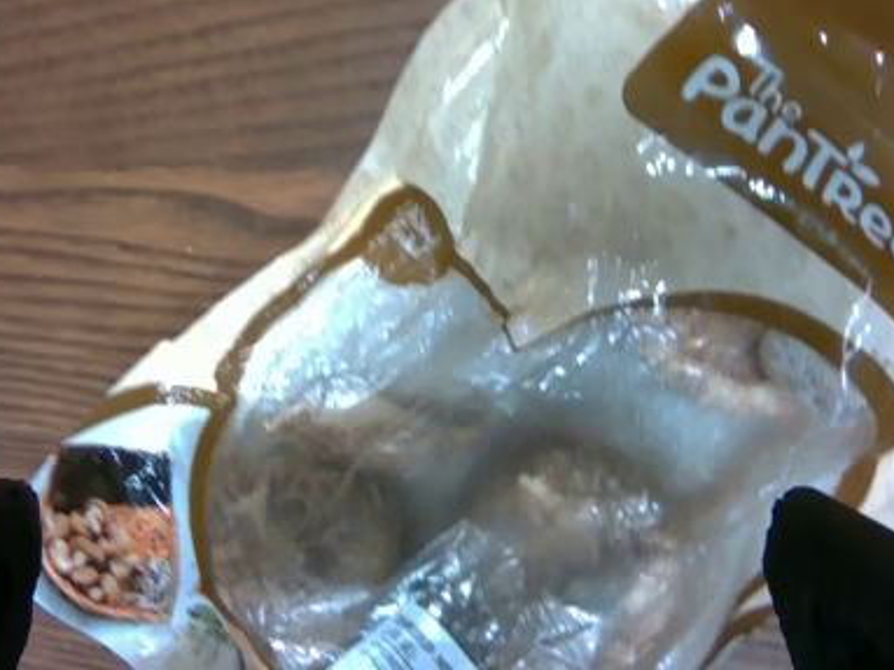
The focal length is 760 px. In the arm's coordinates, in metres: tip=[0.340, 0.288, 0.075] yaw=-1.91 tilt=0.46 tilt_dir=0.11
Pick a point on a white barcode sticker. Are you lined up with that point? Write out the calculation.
White barcode sticker: at (402, 636)
Going straight down, the gripper lands at: (471, 415)
Gap right in the picture ≈ -0.012 m
Gap up in the picture ≈ -0.044 m
Picture right, in the arm's axes = (cos(yaw), sin(yaw)) = (cos(-1.91), sin(-1.91)) = (-0.333, -0.943)
Picture up, in the arm's axes = (-sin(yaw), cos(yaw)) = (0.943, -0.333)
Move = gap right × picture right + gap up × picture up = -0.012 × (-0.333, -0.943) + (-0.044) × (0.943, -0.333) = (-0.037, 0.026) m
Target = tip + move = (0.340, 0.288) + (-0.037, 0.026) = (0.303, 0.314) m
Distance to move = √((-0.037)² + 0.026²) = 0.045 m
Lined up (within 0.02 m)? 0.045 ≥ 0.02, so no
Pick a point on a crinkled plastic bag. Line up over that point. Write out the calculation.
Crinkled plastic bag: at (729, 253)
Going straight down, the gripper lands at: (471, 415)
Gap right in the picture ≈ 0.049 m
Gap up in the picture ≈ 0.033 m
Picture right, in the arm's axes = (cos(yaw), sin(yaw)) = (cos(-1.91), sin(-1.91)) = (-0.333, -0.943)
Picture up, in the arm's axes = (-sin(yaw), cos(yaw)) = (0.943, -0.333)
Move = gap right × picture right + gap up × picture up = 0.049 × (-0.333, -0.943) + 0.033 × (0.943, -0.333) = (0.015, -0.057) m
Target = tip + move = (0.340, 0.288) + (0.015, -0.057) = (0.355, 0.231) m
Distance to move = √(0.015² + (-0.057)²) = 0.059 m
Already lined up (within 0.02 m)? 0.059 ≥ 0.02, so no
